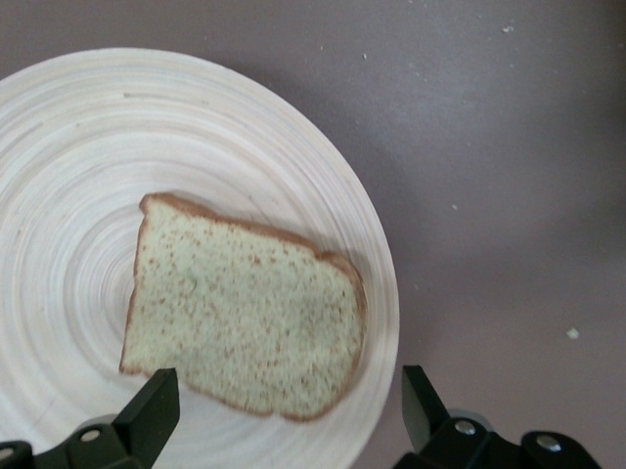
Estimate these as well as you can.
The bread — how wide is it in reality? Spell it out.
Answer: thirteen centimetres
Distance of the bread at pixel (244, 309) relative to the plate at pixel (79, 136)? Spell it out.
Answer: thirteen centimetres
